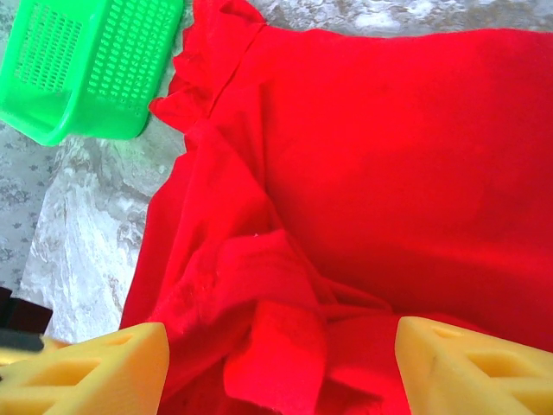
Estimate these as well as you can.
(1) In the wrist cam view, is the green basket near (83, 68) up or down from where the gripper points, and by how much?
1. down 2 inches
2. up 2 inches
Solution: 2.
(2) Compute the distance along the gripper's forward axis from the finger tips to the green basket.
1. 16 inches
2. 24 inches
3. 11 inches
4. 35 inches
Solution: 3.
(3) In the left-right direction, how far is the green basket from the fingers?
1. right 7 inches
2. left 7 inches
Solution: 2.
